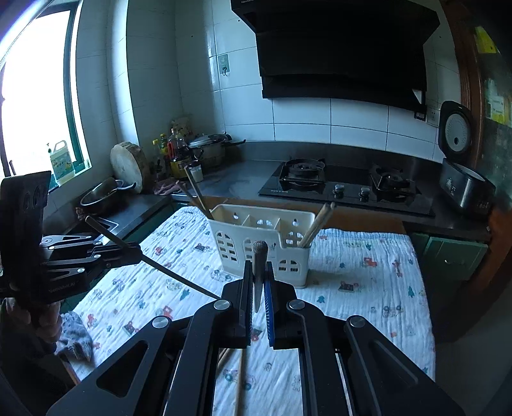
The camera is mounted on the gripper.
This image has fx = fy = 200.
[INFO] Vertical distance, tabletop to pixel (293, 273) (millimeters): 43
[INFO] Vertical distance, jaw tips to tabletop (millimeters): 227
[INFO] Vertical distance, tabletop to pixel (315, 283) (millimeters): 0
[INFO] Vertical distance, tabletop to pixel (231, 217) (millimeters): 117
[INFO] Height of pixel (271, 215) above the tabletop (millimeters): 131
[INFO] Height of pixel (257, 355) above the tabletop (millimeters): 0
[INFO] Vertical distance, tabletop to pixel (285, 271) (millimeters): 47
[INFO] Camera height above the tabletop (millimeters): 325
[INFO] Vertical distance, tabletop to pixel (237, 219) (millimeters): 113
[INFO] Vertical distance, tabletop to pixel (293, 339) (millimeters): 255
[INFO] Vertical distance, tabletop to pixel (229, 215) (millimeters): 122
